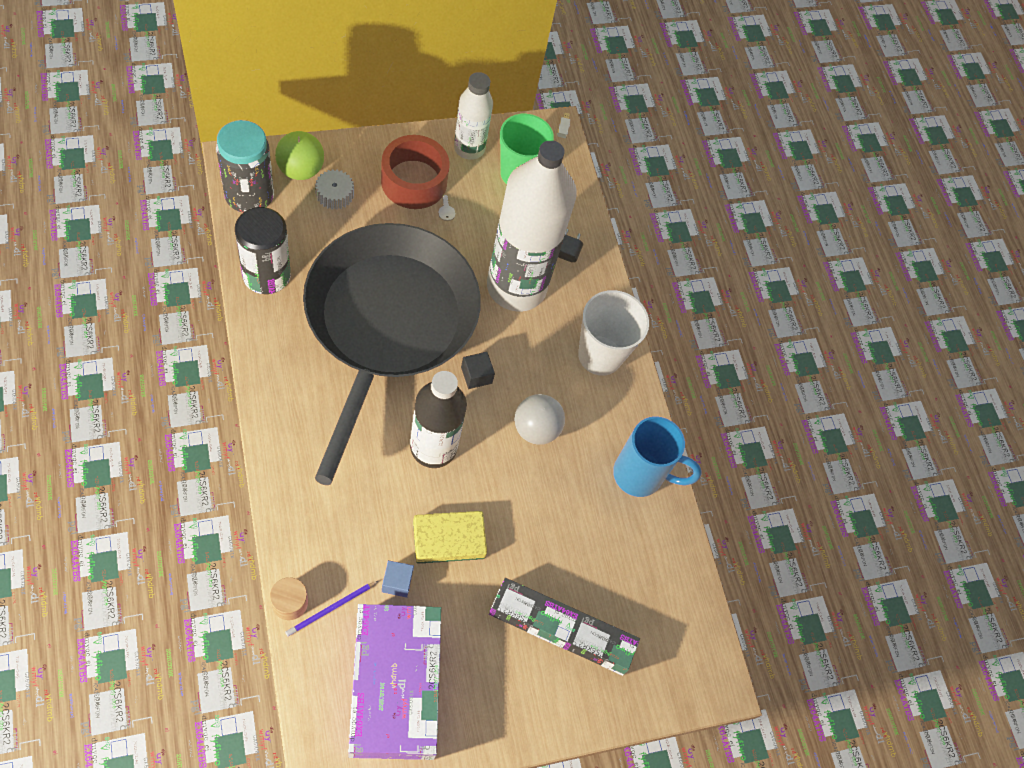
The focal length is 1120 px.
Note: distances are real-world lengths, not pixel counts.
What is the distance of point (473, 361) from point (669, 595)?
39.9cm

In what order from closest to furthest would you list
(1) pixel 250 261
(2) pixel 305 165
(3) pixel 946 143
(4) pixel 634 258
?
(1) pixel 250 261
(2) pixel 305 165
(4) pixel 634 258
(3) pixel 946 143

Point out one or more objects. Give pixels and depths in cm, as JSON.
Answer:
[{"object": "charger", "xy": [570, 248], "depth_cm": 161.5}, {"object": "cylinder", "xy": [289, 598], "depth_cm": 132.7}]

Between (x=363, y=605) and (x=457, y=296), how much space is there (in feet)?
1.540

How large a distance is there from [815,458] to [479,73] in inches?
43.53

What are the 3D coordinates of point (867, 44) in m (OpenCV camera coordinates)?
(0.878, -0.838, 2.755)

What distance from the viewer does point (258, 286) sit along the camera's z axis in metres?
1.517

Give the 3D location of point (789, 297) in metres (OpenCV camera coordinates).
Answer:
(0.597, -0.186, 2.399)

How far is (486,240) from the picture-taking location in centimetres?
162.5

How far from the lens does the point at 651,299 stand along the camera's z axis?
235.2cm

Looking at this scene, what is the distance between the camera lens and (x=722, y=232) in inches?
96.48

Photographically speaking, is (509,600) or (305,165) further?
(305,165)

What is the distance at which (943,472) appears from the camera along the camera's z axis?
7.423ft

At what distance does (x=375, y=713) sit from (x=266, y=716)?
70.2 cm

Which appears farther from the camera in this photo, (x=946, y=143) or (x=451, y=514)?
(x=946, y=143)

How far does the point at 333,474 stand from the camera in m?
1.368

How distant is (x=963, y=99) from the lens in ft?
8.912

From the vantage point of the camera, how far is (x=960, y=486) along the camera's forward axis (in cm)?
225.4
